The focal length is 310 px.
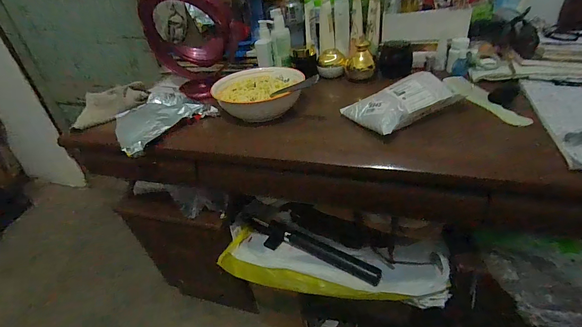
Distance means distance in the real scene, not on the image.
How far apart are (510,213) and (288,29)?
0.58 meters

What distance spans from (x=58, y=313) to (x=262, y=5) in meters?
1.40

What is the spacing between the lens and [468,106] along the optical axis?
1.787 ft

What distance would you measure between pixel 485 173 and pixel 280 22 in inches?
21.02

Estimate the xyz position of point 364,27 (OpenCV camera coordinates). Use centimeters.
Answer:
(16.5, -30.8, 69.8)

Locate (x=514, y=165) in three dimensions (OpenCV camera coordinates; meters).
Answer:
(0.366, 0.004, 0.506)

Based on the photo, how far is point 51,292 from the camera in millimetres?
1292

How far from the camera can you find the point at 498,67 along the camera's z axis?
2.057 ft

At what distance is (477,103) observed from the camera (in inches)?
21.26

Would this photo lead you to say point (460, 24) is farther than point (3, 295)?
No

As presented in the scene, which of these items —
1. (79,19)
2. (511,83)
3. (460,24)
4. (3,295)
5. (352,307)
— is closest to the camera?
(511,83)

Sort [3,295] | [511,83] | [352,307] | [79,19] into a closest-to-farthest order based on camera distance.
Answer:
[511,83] → [352,307] → [79,19] → [3,295]

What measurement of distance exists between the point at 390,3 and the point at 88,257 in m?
1.70

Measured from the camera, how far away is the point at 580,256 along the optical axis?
0.46 meters

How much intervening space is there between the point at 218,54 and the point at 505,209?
2.258 feet

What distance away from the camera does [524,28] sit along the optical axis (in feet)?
2.21

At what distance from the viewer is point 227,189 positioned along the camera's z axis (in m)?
0.71

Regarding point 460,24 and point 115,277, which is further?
point 115,277

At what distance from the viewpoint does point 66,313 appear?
124.9 centimetres

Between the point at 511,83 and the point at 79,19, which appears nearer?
the point at 511,83

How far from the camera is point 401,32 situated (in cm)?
73.6

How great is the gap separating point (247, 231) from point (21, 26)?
4.081ft

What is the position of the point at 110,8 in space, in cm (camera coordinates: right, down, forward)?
(-61.1, -52.5, 104.4)
